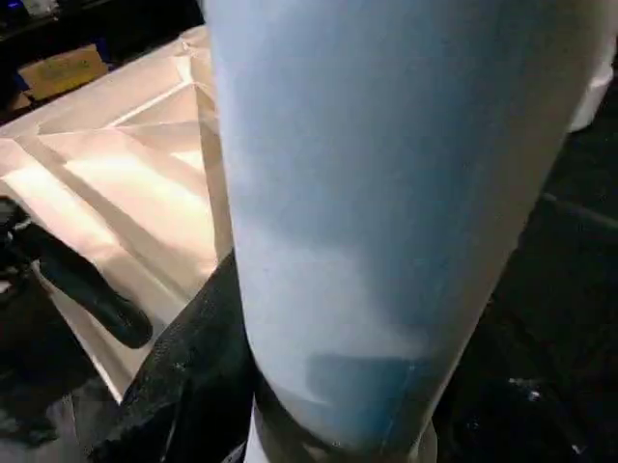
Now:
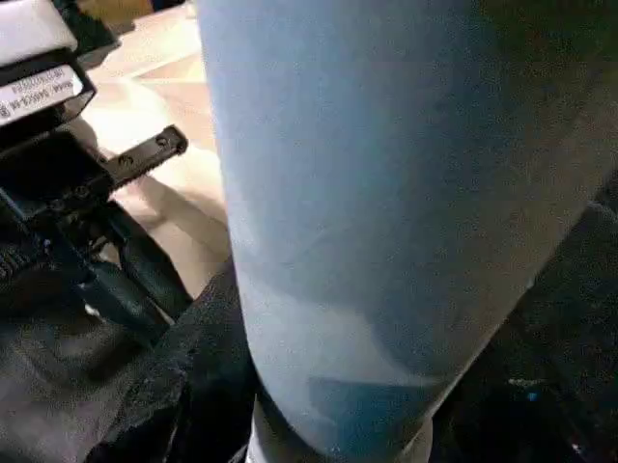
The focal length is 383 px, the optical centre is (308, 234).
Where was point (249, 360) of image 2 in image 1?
on the gripper
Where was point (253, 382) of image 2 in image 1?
on the gripper
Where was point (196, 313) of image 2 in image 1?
on the gripper
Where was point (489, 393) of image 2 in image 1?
on the gripper
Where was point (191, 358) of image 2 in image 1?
on the gripper
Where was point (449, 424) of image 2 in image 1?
on the gripper
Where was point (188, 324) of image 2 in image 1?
on the gripper
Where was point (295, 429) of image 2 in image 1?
on the gripper
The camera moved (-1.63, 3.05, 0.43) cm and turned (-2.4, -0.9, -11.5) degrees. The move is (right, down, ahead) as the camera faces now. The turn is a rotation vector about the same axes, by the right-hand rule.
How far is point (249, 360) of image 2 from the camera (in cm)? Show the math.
In image 1: it moves with the camera, so can't triangulate
Depth by eye ≈ 7.3 cm
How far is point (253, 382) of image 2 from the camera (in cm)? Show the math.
In image 1: it moves with the camera, so can't triangulate
Depth by eye ≈ 7.4 cm
